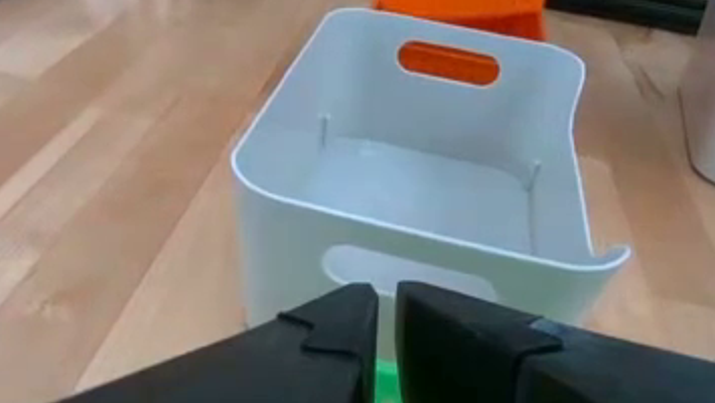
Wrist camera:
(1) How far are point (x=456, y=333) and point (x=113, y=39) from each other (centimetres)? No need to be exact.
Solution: ~48 centimetres
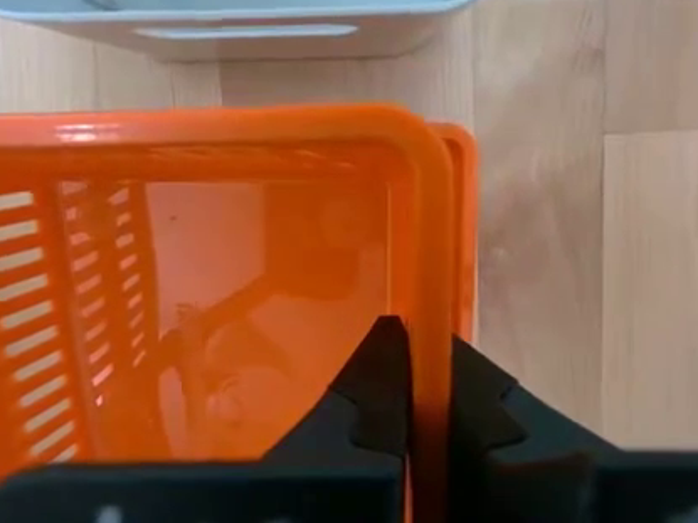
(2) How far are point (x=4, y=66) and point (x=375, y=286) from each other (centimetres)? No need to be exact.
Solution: ~16 centimetres
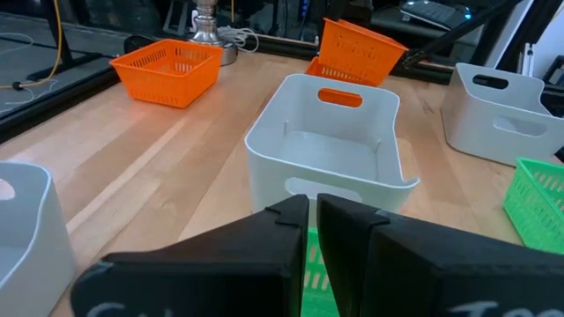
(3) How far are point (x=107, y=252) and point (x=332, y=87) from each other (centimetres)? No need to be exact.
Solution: ~29 centimetres
